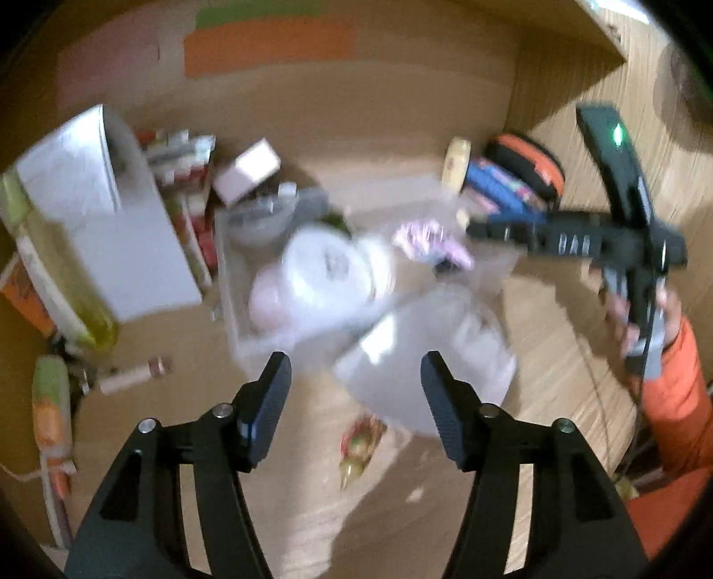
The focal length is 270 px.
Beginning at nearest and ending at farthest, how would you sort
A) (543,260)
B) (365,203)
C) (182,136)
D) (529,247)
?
(529,247), (182,136), (365,203), (543,260)

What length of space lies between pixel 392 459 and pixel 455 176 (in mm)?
401

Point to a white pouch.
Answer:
[457,347]

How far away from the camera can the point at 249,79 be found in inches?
8.99

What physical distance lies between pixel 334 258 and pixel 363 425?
120 mm

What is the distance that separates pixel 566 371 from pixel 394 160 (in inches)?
14.58

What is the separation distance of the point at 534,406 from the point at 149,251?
37.2 cm

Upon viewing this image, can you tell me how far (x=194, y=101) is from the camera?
21.6 centimetres

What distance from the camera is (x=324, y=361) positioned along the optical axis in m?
0.195

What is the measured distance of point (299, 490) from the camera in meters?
0.146

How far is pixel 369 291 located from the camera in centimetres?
18.3

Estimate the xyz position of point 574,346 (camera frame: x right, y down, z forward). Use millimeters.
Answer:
(246, 65, 231)

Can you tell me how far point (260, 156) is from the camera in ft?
0.802

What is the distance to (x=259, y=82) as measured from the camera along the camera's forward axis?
0.236 meters

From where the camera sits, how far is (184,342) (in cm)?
21.9

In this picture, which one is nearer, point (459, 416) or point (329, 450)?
point (459, 416)

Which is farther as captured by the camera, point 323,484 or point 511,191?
point 511,191

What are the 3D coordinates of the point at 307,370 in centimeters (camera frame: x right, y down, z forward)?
(-3.6, 6.1, 19.5)
